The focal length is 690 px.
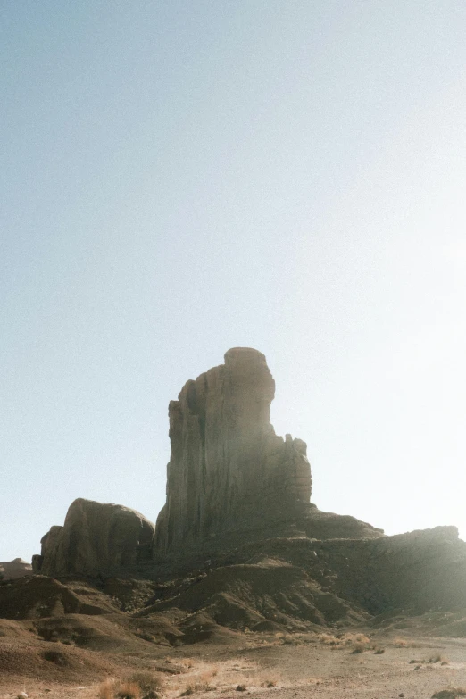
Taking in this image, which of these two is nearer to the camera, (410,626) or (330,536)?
(410,626)

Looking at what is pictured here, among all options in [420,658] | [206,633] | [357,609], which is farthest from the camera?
[357,609]

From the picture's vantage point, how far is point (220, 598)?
165ft

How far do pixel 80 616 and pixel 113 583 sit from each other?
62.1 ft

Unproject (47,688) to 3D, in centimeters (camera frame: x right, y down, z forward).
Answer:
(-718, 1315, 2656)

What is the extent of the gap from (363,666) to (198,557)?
40.3 meters

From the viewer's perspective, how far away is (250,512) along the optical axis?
2901 inches

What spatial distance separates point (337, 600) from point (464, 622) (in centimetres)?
1142

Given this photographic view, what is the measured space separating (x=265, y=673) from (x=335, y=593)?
83.5 ft

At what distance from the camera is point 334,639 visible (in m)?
42.3

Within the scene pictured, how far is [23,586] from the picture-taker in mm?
55250

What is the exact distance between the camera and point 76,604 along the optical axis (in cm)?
5144

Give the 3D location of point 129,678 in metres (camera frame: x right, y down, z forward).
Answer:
(-4.17, 13.33, 27.73)

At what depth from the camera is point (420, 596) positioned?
171 ft

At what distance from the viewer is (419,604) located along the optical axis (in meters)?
51.2

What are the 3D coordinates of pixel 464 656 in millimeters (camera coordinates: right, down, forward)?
(11250, 14914, 33281)

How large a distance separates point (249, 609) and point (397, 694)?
28382 mm

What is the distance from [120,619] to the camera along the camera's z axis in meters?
45.9

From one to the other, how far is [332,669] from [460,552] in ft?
88.8

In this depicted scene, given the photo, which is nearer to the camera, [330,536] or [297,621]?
[297,621]

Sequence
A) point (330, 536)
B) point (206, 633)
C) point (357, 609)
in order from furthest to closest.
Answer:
1. point (330, 536)
2. point (357, 609)
3. point (206, 633)

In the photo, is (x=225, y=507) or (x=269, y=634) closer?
(x=269, y=634)

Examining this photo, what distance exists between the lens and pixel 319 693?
24000mm
